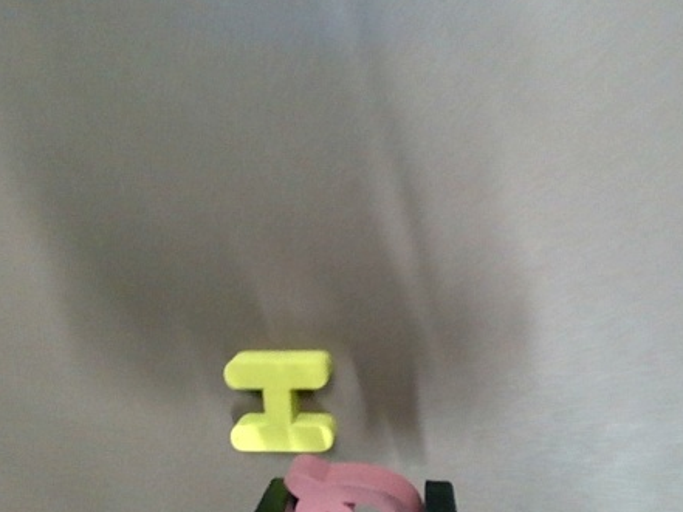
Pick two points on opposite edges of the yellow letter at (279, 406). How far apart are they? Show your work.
Actual size ≈ 3.0 cm
Edges: (279, 350), (279, 452)
Size in pixels = 452 - 350 = 102 px
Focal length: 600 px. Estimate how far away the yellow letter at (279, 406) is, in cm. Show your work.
Distance from the camera = focal length · actual size / size in pixels = 600 · 3.0 / 102 = 17.6 cm
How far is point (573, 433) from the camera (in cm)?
17.8
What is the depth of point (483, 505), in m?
0.186
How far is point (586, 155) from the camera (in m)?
0.162
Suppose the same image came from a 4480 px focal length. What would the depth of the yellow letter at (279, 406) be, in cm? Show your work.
Distance from the camera = focal length · actual size / size in pixels = 4480 · 3.0 / 102 = 131.8 cm
